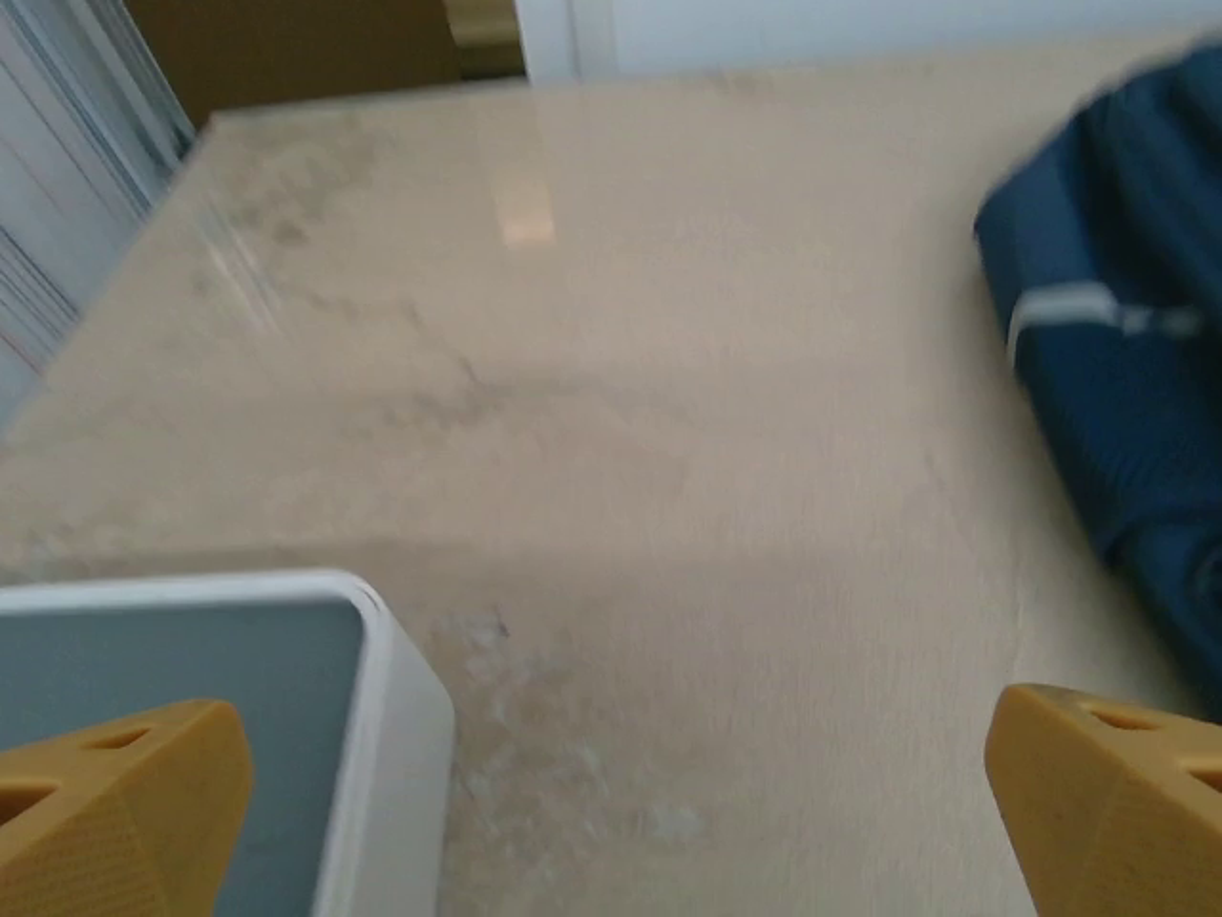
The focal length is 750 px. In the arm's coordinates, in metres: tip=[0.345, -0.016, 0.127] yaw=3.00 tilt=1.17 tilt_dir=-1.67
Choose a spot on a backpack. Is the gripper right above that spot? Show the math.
Backpack: at (1125, 383)
Where the gripper would land: (665, 907)
Error right in the image ≈ 0.139 m
Error up in the image ≈ 0.123 m
Image right, in the arm's axes = (cos(yaw), sin(yaw)) = (cos(3.00), sin(3.00)) = (-0.990, 0.141)
Image up, in the arm's axes = (-sin(yaw), cos(yaw)) = (-0.141, -0.990)
Move = error right · image right + error up · image up = 0.139 · (-0.990, 0.141) + 0.123 · (-0.141, -0.990) = (-0.155, -0.102) m
Goal = tip + move = (0.345, -0.016) + (-0.155, -0.102) = (0.190, -0.118) m
Distance to move = √((-0.155)² + (-0.102)²) = 0.186 m
Lined up (within 0.02 m)? 0.186 ≥ 0.02, so no
